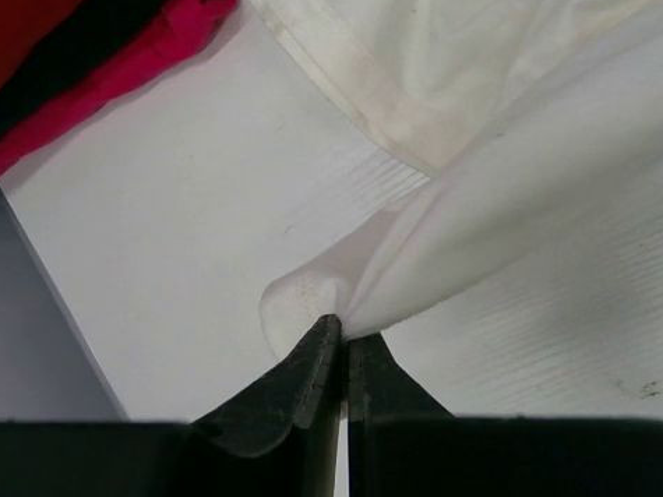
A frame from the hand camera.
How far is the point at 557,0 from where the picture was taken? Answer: 20.3 cm
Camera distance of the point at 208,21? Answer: 25.3 cm
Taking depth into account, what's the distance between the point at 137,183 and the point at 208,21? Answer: 10.6 cm
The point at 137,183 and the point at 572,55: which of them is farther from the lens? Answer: the point at 137,183
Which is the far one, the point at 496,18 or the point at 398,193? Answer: the point at 398,193
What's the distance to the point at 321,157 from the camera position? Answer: 26.4 cm
